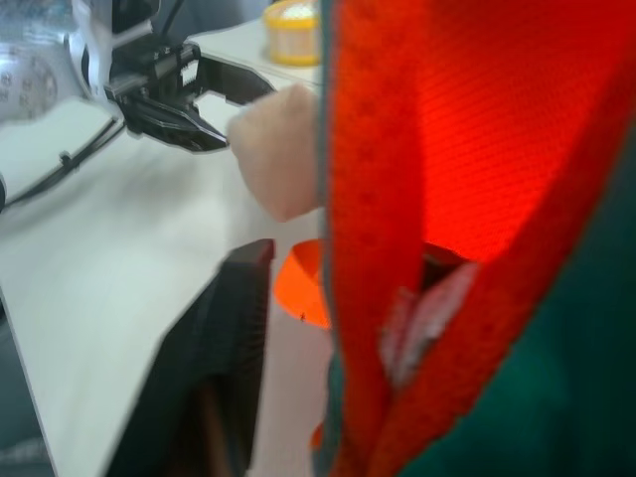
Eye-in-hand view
### What's the distance from my viewpoint to the point at (114, 53)? Reply in plain English.
About 24.0cm.

### is the camera less than 50cm away from the point at (76, 241)
Answer yes or no.
yes

### Camera-to-point at (138, 122) range? Reply in plain English.
Depth: 24.4cm.

### In this image, which is closer: the point at (566, 96) or the point at (257, 77)? Reply in plain English.
The point at (566, 96), it seems.

### How far from the camera would you say the point at (118, 102) is? Reply in plain English.
Somewhere near 24.0cm.

### If I'm looking through this camera, how far away is the point at (71, 70)? Reply in plain English.
It's 24.9cm away.

### Calculate the distance from the point at (71, 70) to the point at (138, 122). Reply in plain English.
Best guess: 5.9cm.

